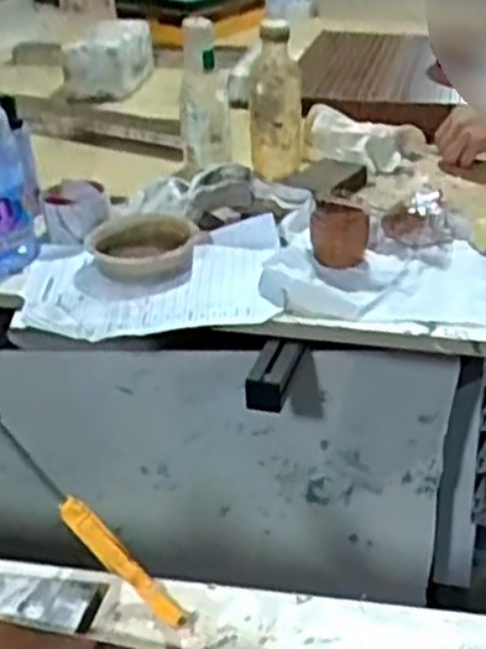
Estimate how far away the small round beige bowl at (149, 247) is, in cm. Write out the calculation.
Opposite edges: (87, 245), (195, 245)
Physical size: about 12.8 cm
Size in pixels = 195 - 87 = 108 px
Focal length: about 870 px
Distance = focal length * physical size / size in pixels = 870 * 12.8 / 108 = 103.1 cm
